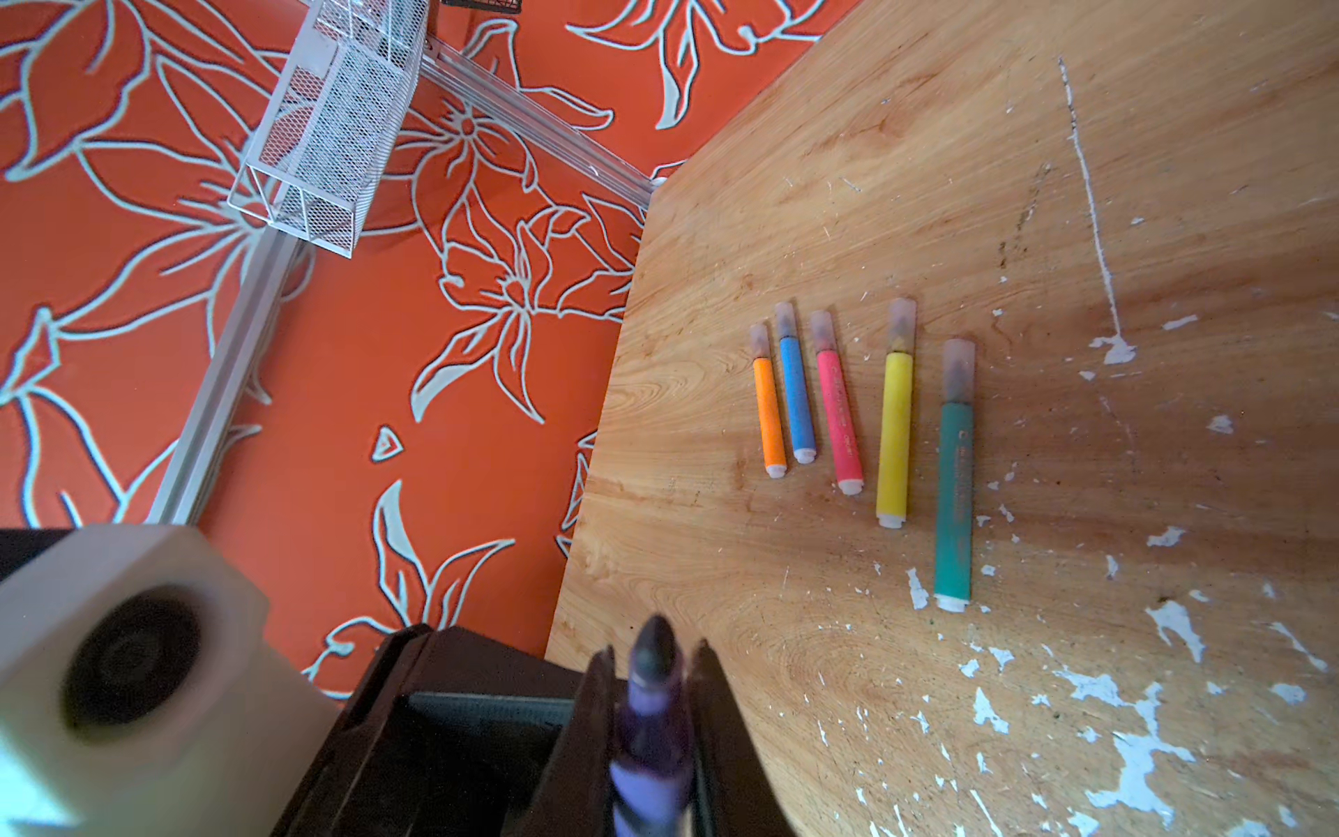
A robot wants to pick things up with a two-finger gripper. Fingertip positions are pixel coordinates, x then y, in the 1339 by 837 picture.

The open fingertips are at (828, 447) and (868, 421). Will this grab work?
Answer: Yes

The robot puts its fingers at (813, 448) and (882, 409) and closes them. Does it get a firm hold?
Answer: No

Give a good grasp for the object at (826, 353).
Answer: [[820, 406], [860, 385]]

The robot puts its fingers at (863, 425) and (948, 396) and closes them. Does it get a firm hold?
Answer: No

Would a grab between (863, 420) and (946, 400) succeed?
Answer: No

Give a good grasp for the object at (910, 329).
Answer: [[876, 413], [931, 407]]

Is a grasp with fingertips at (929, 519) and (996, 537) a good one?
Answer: Yes

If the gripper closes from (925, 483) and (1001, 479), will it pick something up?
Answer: Yes

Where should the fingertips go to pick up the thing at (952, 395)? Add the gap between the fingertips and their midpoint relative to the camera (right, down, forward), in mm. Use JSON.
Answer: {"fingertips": [[927, 470], [999, 470]], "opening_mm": 35, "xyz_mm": [163, 32, 248]}

